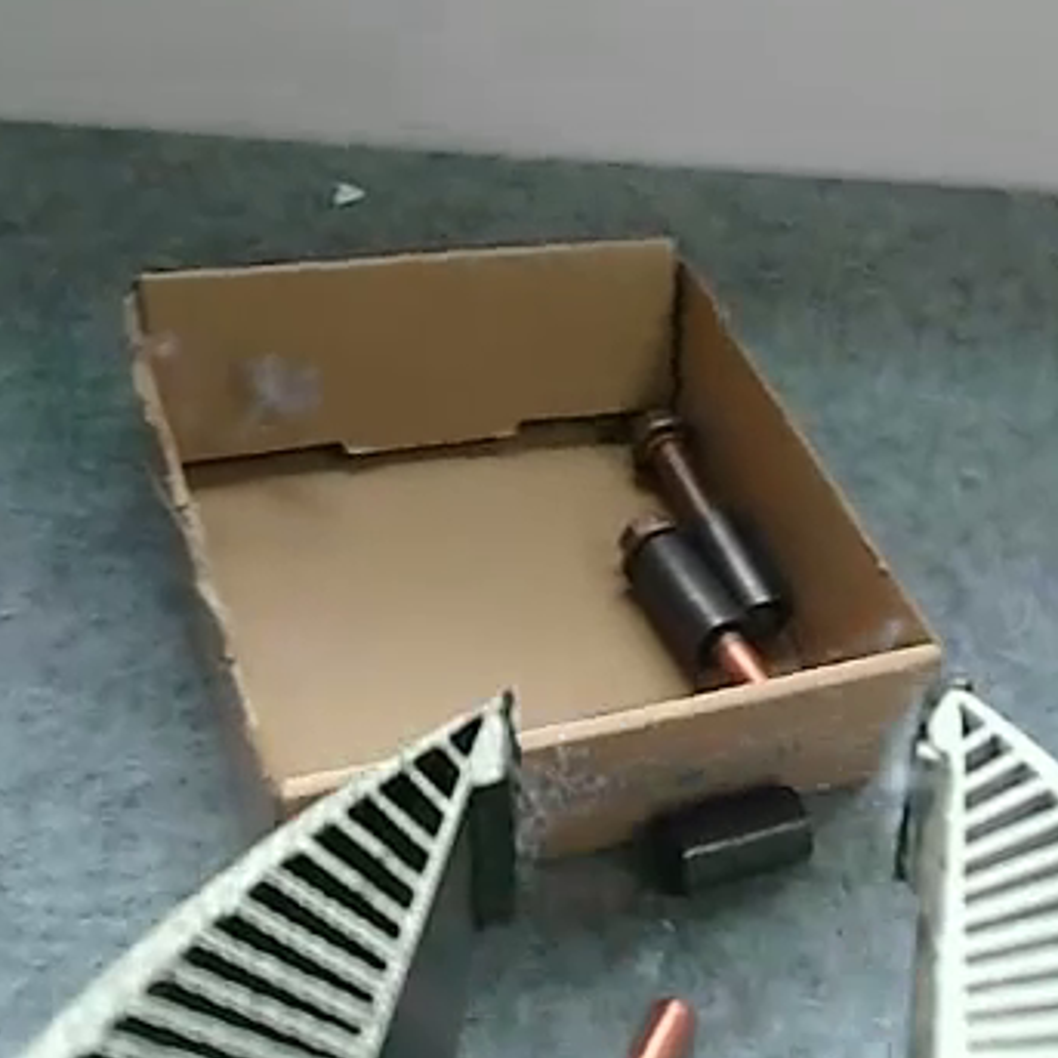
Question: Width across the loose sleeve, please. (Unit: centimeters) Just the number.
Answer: 1.8

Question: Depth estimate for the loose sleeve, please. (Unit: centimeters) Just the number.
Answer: 30.9

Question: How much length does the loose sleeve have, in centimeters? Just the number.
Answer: 3.7

